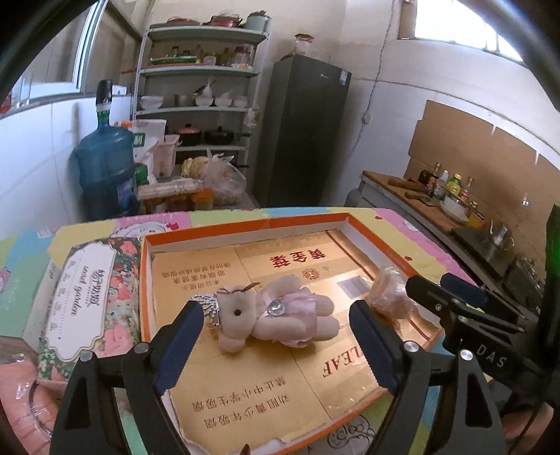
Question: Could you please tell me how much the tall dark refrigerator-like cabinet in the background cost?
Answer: Can't tell from the photo.

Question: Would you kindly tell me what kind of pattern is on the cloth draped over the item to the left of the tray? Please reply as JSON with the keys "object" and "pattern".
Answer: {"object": "cloth to the left of the tray", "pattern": "floral"}

Question: Camera-to-orange-rimmed cardboard tray at 244,224 range?
Answer: Approx. 26.0cm.

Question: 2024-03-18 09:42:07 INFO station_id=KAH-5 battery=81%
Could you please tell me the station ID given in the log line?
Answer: KAH-5

Question: I'm trying to tell which is farther from the camera, the spot at pixel 164,249 or the spot at pixel 391,203.
Answer: The spot at pixel 391,203.

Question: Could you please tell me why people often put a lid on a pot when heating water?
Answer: A lid keeps heat in, so the water boils faster.

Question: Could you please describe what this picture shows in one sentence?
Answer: Two black gripper jaws reach toward a shallow tray holding a pinkish plush toy and a crumpled plastic-like item, on a table with a colourful patterned cover in a kitchen-like room.

